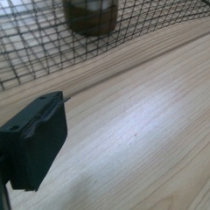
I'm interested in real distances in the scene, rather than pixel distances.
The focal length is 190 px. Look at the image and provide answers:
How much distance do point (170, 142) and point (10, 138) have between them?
128 millimetres

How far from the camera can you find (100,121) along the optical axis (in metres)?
0.169

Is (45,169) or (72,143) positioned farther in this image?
(72,143)

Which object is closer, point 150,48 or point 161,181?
point 161,181

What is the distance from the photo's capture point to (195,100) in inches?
7.34

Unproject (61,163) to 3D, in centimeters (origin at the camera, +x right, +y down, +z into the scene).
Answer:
(-3.2, 4.4, 14.8)

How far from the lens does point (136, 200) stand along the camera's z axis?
13.3 centimetres

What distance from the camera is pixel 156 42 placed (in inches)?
9.40

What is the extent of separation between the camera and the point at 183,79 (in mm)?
204

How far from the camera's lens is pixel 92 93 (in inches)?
7.35

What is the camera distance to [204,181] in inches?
5.54

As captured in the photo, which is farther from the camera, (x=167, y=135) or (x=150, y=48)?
(x=150, y=48)

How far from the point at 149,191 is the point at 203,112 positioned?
0.315 feet

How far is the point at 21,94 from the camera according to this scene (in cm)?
18.2

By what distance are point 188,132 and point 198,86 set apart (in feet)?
0.207

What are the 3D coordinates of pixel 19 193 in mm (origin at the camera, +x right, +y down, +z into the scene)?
(-57, 60, 136)

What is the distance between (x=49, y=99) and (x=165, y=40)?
7.93 inches
